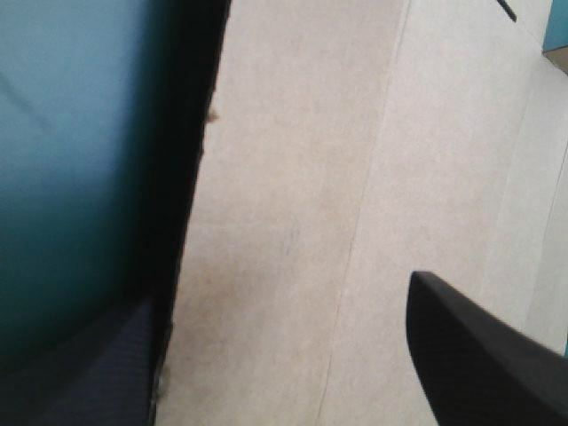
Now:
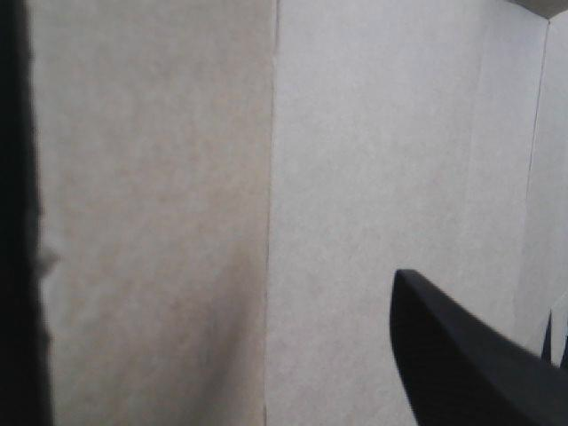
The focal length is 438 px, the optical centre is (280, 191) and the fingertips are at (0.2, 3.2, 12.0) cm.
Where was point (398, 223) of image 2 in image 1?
[444, 230]
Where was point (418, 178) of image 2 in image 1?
[464, 196]
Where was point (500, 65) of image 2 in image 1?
[538, 117]
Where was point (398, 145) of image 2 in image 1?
[454, 164]
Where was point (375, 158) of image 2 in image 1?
[438, 170]
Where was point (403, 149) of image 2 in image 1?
[458, 168]
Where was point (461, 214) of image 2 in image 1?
[491, 239]
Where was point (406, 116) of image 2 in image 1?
[464, 141]
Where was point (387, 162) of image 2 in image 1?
[446, 175]
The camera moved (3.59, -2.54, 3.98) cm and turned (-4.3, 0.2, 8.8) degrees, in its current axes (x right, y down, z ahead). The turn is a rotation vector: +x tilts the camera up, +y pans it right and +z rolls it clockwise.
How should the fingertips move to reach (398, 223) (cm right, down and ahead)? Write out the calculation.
Same point in image 1: (444, 230)
Lens distortion: small
Corrected for the turn = (444, 230) rotated by (4.3, -0.2, -8.8) degrees = (443, 172)
Disparity in y = 172 - 223 = -51 px
Pixels from centre = 172 - 191 = -19 px
Depth = (focal length · move down - pixels from centre · move ahead) / disparity = (438 · (-2.54) - (-19) · 3.98) / (-51) = (-1112.52 - (-75.62)) / (-51) = -1036.9 / (-51) = 20.3 cm
Right of the camera = (x - centre x) · depth / focal length = (398 - 280) · 20.3 / 438 = 5.5 cm
Down from the camera = (y - centre y) · depth / focal length = (223 - 191) · 20.3 / 438 = 1.5 cm
Offset = (right, down, depth) - fingertips = (5.5, 1.5, 20.3) - (0.2, 3.2, 12.0) = (5.3, -1.7, 8.3) cm
Between the fingers? no
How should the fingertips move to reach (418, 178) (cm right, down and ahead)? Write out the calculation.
Same point in image 1: (464, 196)
Lens distortion: small
Corrected for the turn = (464, 196) rotated by (4.3, -0.2, -8.8) degrees = (459, 135)
Disparity in y = 135 - 178 = -43 px
Pixels from centre = 135 - 191 = -56 px
Depth = (focal length · move down - pixels from centre · move ahead) / disparity = (438 · (-2.54) - (-56) · 3.98) / (-43) = (-1112.52 - (-222.88)) / (-43) = -889.64 / (-43) = 20.7 cm
Right of the camera = (x - centre x) · depth / focal length = (418 - 280) · 20.7 / 438 = 6.5 cm
Down from the camera = (y - centre y) · depth / focal length = (178 - 191) · 20.7 / 438 = -0.6 cm
Offset = (right, down, depth) - fingertips = (6.5, -0.6, 20.7) - (0.2, 3.2, 12.0) = (6.3, -3.8, 8.7) cm
Between the fingers? no
